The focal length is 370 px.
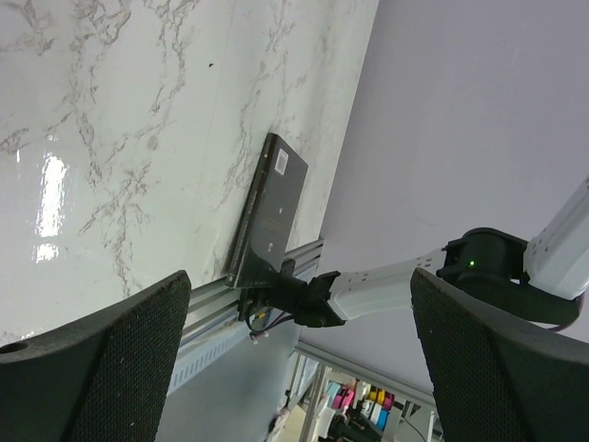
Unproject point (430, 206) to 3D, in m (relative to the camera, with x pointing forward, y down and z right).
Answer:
(0.847, -0.034, 0.312)

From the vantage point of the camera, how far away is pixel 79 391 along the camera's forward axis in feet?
0.250

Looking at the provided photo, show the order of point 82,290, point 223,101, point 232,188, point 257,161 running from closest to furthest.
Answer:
point 82,290
point 223,101
point 232,188
point 257,161

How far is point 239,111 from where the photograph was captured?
1.442 feet

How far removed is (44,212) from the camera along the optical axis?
25.8cm

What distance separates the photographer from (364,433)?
145.1 centimetres

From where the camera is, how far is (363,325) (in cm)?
92.4

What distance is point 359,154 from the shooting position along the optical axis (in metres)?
0.895

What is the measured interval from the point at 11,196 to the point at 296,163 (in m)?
0.409

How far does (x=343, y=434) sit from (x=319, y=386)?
26.2 cm

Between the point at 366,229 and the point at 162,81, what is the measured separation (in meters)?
0.671

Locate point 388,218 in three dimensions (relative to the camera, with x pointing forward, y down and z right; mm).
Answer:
(886, -6, 225)

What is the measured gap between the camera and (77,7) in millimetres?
238

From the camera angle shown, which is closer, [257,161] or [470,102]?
[257,161]

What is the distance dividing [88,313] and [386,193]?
70.7 cm

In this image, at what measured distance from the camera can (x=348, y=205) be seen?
918mm

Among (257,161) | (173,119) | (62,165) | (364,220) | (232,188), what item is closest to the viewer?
(62,165)

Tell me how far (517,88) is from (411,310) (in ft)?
1.757

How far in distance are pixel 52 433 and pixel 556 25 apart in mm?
966

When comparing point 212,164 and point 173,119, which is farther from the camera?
point 212,164

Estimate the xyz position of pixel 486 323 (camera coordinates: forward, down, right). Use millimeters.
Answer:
(85, 24, 45)

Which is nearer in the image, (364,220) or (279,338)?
(279,338)

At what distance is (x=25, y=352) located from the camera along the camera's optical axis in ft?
0.224
